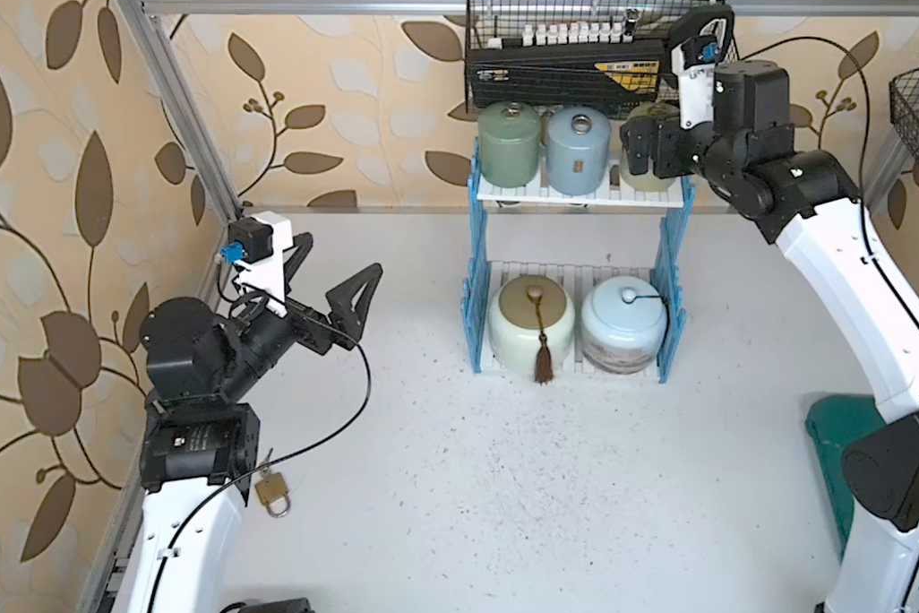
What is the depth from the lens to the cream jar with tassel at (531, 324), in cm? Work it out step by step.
True size ≈ 14.4 cm
Edge pixels: (531, 274), (531, 373)
Size in the image = 373 - 274 = 99 px
Focal length ≈ 660 px
Depth = focal length × true size / size in the image = 660 × 14.4 / 99 = 96.0 cm
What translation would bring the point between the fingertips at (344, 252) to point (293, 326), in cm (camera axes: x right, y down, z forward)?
-3.2, 7.3, -6.9
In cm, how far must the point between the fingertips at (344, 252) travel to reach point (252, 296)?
13.2
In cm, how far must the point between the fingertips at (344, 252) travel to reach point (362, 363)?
16.7
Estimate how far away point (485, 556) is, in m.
0.85
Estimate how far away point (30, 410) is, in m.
0.76
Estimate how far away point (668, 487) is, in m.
0.90
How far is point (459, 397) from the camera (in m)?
0.99
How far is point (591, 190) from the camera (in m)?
0.87
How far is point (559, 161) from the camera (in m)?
0.82
